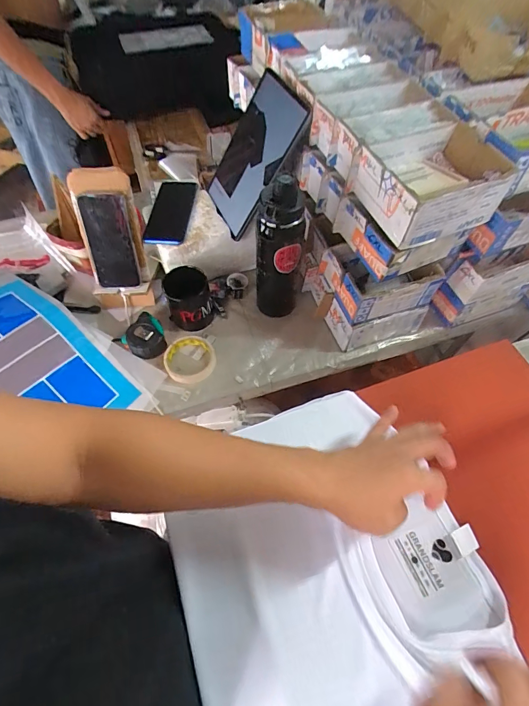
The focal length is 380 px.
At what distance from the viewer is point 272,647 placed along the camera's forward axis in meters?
0.390

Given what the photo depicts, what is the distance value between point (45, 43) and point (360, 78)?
1.120m

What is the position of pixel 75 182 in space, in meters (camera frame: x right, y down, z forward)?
(-0.340, -0.307, 0.685)

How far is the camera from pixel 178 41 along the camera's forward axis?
1.248m

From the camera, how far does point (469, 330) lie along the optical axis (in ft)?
2.612

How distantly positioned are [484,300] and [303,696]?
0.656 metres

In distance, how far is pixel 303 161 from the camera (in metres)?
0.670

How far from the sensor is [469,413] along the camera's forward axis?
1.693ft

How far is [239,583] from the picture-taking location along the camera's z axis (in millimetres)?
414

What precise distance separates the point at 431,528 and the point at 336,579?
0.402ft

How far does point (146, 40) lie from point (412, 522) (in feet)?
5.652

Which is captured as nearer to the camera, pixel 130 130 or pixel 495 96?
pixel 495 96

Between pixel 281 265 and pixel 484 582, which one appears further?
pixel 281 265

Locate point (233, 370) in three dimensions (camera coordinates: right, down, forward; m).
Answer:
(-0.057, 0.032, 0.707)

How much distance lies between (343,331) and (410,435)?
1.107 ft

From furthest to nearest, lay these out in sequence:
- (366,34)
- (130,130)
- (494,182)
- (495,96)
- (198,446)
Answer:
1. (130,130)
2. (366,34)
3. (495,96)
4. (494,182)
5. (198,446)

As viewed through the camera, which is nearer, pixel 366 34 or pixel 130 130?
pixel 366 34

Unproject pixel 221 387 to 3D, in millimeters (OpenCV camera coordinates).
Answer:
(-79, 64, 693)

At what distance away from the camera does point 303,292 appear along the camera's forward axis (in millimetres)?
820

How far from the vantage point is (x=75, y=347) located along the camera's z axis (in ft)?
2.269

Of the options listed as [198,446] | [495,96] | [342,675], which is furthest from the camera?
[495,96]

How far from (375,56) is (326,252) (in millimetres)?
373

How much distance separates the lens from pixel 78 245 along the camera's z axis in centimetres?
75.9
